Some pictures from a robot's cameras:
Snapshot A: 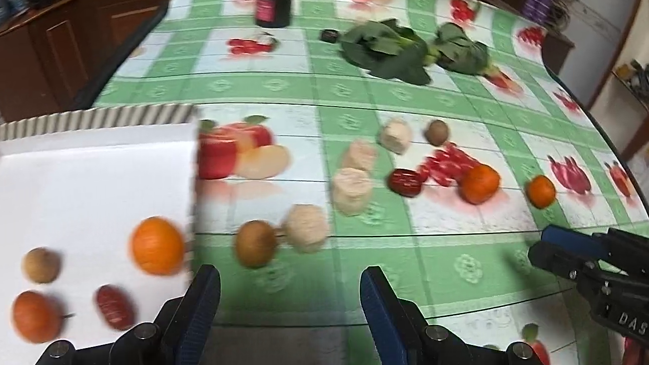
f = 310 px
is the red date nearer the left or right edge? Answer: Left.
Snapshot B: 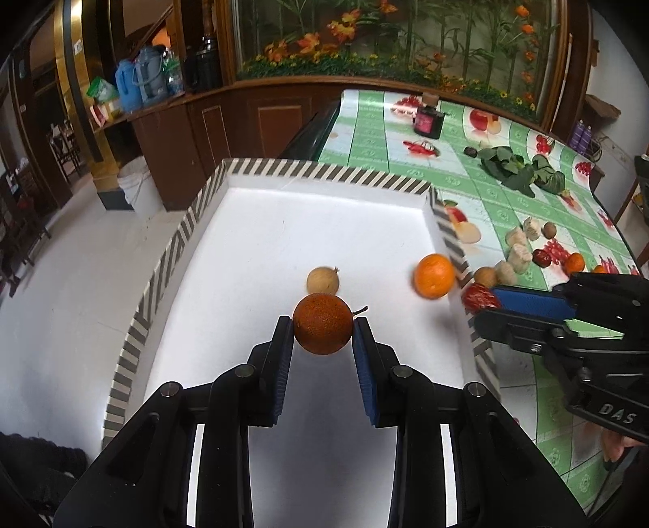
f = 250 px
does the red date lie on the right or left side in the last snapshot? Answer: Right.
